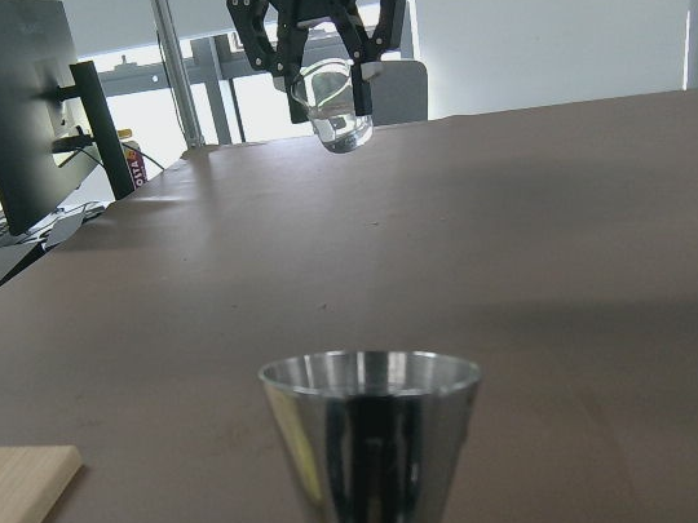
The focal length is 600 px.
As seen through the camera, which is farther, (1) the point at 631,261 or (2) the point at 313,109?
(1) the point at 631,261

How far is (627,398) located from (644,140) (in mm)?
648

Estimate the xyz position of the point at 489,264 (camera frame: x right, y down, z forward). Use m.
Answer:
(0.141, 0.003, 0.611)

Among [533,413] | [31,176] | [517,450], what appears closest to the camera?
[517,450]

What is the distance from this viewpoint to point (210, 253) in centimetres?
74.9

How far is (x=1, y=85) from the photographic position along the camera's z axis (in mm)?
838

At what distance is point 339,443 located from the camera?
11.6cm

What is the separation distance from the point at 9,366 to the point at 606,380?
51.6 centimetres

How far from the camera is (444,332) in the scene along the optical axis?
0.502 m

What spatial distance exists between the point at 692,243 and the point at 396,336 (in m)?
0.311

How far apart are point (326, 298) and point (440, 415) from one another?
0.473m

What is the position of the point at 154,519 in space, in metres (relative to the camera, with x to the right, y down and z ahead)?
(-0.117, 0.156, 0.354)

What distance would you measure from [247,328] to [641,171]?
564 millimetres

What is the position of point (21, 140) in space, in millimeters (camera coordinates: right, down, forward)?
(-482, -179, 870)

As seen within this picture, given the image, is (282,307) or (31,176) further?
(31,176)

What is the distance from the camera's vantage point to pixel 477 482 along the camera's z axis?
349 millimetres

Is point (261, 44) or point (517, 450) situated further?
point (261, 44)

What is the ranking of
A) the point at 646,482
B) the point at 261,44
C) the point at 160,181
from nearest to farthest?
the point at 646,482
the point at 261,44
the point at 160,181

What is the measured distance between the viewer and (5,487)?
37.1 centimetres

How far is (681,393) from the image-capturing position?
396 millimetres

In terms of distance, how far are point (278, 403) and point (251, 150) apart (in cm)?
118.2

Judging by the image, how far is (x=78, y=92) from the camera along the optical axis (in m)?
1.017

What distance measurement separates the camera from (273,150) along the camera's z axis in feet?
4.025
